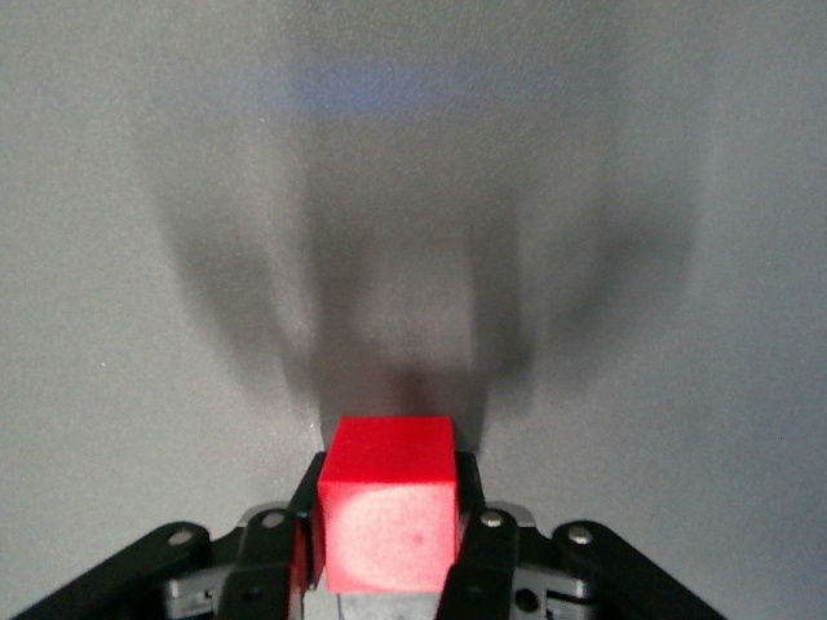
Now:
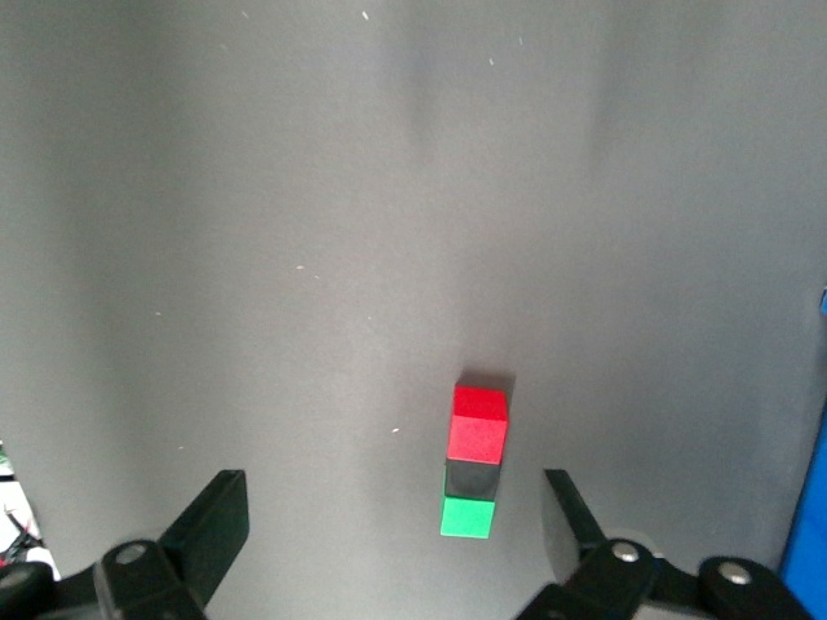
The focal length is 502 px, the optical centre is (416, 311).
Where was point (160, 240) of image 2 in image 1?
out of view
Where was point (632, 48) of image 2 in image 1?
out of view
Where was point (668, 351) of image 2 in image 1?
[772, 344]
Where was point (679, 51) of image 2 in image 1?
out of view
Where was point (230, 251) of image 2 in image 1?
out of view
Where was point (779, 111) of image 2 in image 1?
out of view
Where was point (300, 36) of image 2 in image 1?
out of view
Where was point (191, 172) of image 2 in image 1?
out of view
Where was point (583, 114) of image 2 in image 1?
out of view
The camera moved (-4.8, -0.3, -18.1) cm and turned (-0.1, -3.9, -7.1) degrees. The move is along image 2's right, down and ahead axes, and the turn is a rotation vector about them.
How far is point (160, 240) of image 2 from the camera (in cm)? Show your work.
Same point in image 1: out of view, so can't triangulate
Depth by eye ~ 31.4 cm
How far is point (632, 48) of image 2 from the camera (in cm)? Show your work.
Same point in image 1: out of view, so can't triangulate
Depth by eye ~ 25.7 cm
